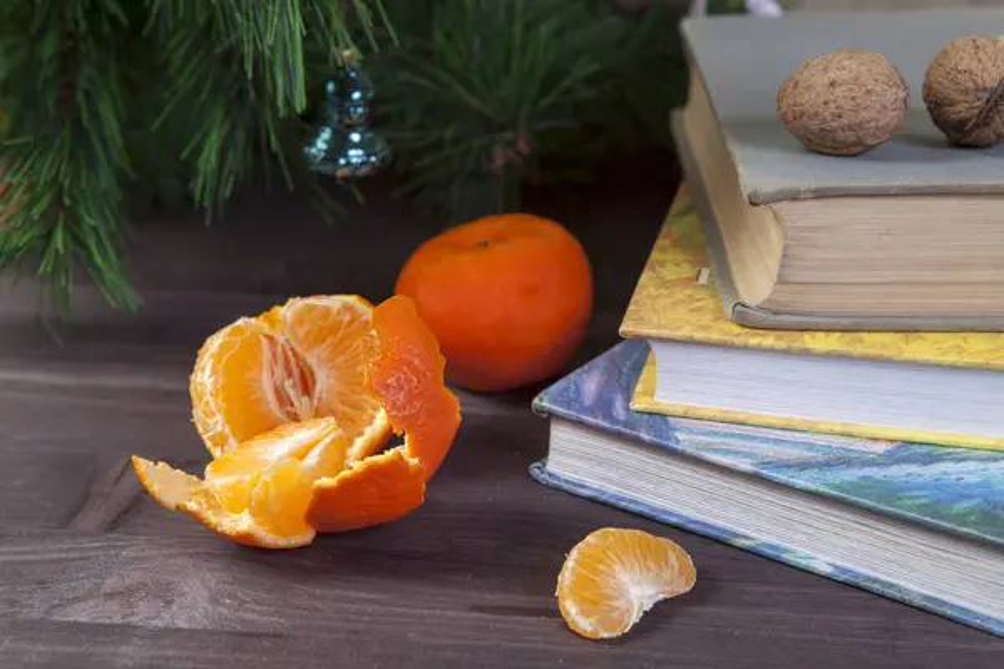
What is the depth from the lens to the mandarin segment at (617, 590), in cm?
67.0
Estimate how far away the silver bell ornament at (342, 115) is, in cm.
79.2
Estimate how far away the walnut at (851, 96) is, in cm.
70.6
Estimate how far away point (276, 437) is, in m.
0.70
